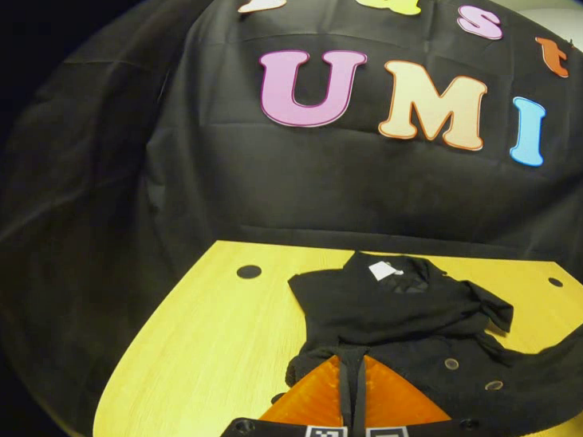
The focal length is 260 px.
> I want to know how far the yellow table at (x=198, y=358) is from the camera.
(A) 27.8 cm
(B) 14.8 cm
(A)
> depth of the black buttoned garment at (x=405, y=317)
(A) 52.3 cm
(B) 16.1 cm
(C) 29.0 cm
(C)
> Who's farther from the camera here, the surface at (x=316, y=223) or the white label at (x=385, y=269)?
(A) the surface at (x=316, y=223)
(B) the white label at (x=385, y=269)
(A)
